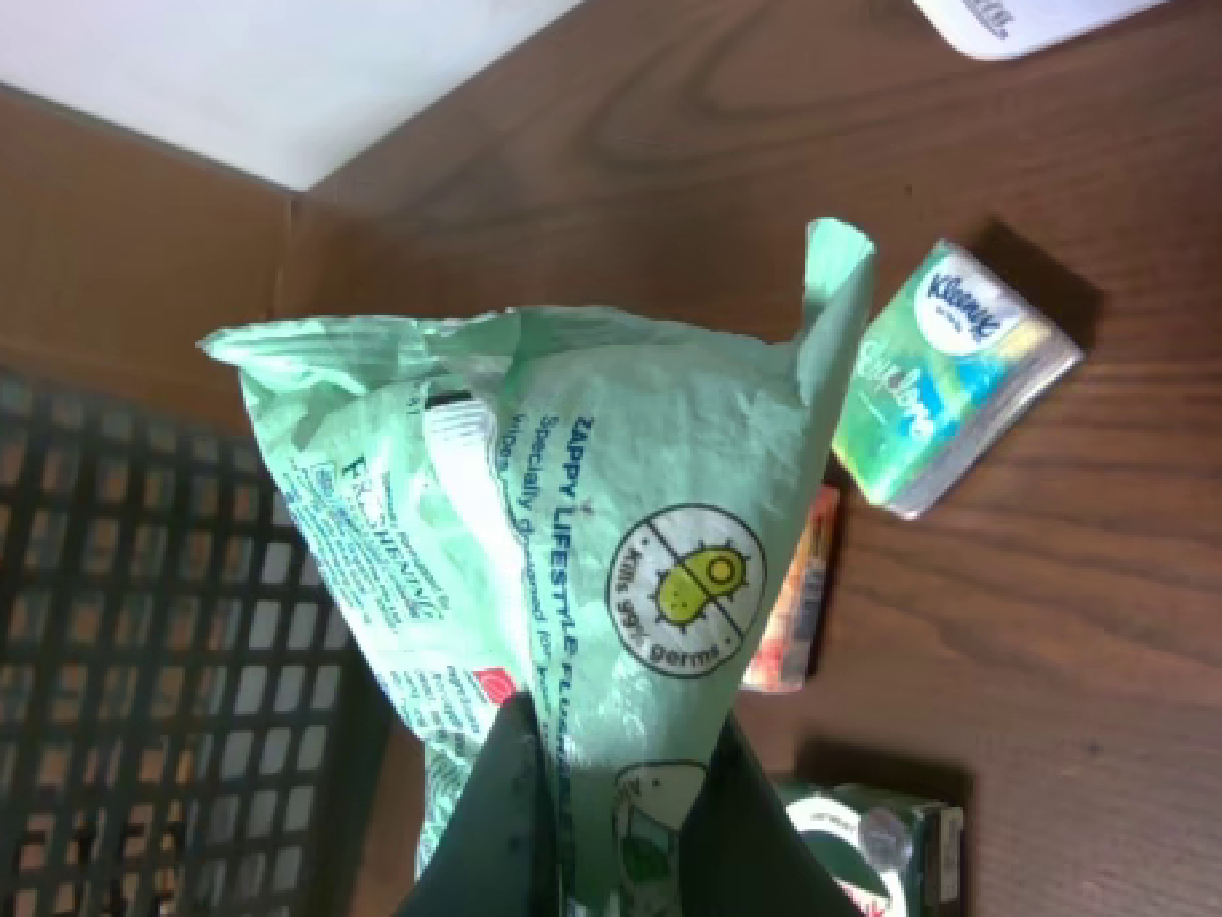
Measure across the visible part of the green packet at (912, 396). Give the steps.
Real size ≈ 7.1 cm
Opposite edges: (845, 464), (1015, 294)
Size in pixels = sqrt((1015 - 845)^2 + (464 - 294)^2) = 240 px
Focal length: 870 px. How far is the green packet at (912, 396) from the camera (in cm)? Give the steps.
Depth = focal length * real size / size in pixels = 870 * 7.1 / 240 = 25.7 cm
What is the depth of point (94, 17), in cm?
65.0
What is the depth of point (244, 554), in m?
0.47
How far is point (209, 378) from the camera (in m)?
0.86
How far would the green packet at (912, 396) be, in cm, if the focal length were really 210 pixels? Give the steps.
Depth = focal length * real size / size in pixels = 210 * 7.1 / 240 = 6.2 cm
